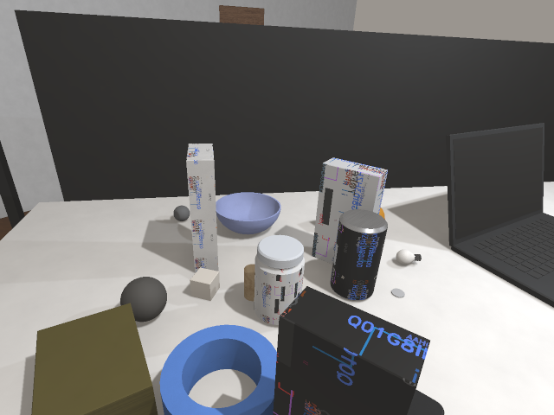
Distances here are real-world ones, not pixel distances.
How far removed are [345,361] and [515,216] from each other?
69.6cm

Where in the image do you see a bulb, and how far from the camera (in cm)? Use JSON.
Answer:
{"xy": [407, 257], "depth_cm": 56.1}

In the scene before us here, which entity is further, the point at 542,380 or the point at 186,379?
the point at 542,380

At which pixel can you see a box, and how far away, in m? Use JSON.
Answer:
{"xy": [202, 205], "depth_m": 0.481}

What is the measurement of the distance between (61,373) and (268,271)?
22.4 cm

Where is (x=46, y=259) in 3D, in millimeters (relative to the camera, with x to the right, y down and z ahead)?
(-378, 86, 544)

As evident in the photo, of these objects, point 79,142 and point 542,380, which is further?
point 79,142

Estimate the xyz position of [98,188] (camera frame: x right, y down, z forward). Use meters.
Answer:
(-0.477, -0.050, 0.886)

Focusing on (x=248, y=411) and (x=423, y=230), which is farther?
(x=423, y=230)

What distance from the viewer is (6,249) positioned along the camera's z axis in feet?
1.85

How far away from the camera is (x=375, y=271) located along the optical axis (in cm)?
47.1

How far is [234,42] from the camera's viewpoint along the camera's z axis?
0.80 metres

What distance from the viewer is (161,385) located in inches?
11.98

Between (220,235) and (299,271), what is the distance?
0.27 metres

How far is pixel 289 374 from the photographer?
24.3 cm

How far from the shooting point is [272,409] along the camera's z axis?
30.2cm

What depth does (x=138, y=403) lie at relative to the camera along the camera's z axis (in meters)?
0.30

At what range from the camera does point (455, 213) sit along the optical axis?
0.61 meters

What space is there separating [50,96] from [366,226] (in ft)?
2.55
